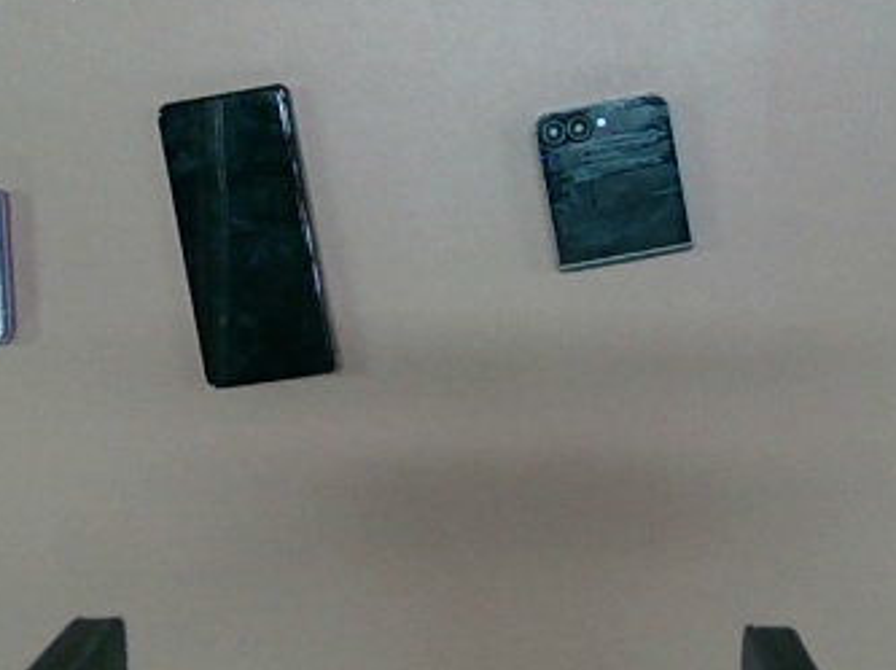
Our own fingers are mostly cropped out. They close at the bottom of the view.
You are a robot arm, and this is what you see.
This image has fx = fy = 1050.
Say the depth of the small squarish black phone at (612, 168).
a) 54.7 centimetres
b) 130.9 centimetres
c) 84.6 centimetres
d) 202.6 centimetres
a) 54.7 centimetres
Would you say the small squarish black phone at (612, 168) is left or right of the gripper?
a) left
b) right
b) right
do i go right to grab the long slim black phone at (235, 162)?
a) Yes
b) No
b) No
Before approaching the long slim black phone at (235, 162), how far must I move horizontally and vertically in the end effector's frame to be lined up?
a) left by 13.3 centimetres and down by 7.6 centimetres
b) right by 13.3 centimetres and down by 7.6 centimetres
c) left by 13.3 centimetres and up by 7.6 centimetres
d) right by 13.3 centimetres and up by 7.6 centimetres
c) left by 13.3 centimetres and up by 7.6 centimetres
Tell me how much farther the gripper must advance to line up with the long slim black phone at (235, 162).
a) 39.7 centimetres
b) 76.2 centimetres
a) 39.7 centimetres
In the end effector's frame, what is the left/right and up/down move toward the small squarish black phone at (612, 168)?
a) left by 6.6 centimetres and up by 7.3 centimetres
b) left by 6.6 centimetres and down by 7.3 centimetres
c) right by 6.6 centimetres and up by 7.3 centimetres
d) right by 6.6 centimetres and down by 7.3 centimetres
c) right by 6.6 centimetres and up by 7.3 centimetres
